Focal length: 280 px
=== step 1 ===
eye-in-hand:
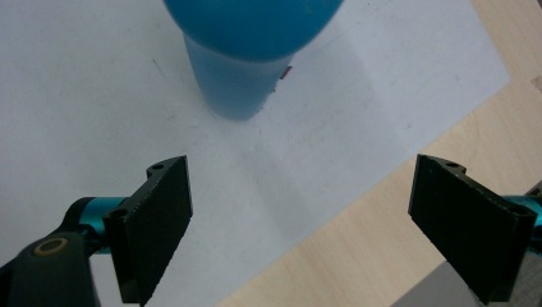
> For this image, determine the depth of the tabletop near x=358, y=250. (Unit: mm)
262 mm
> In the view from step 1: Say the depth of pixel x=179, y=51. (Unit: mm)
217 mm
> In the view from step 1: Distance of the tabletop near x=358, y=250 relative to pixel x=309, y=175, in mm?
91 mm
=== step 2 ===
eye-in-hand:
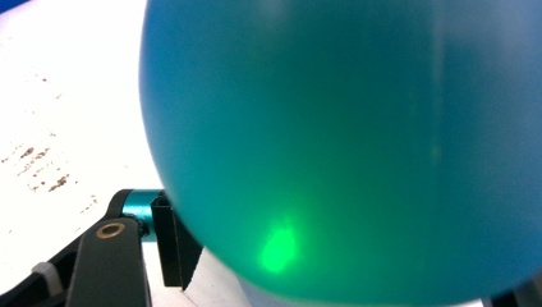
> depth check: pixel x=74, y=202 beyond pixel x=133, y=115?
No
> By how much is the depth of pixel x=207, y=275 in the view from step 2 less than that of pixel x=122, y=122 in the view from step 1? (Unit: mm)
45 mm
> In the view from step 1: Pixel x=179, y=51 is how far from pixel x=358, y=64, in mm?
148 mm
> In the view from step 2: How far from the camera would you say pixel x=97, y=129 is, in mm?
229 mm
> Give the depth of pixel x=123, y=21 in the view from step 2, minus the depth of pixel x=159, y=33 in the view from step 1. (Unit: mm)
102 mm
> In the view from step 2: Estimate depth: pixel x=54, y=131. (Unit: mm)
228 mm
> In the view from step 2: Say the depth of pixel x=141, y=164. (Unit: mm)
210 mm
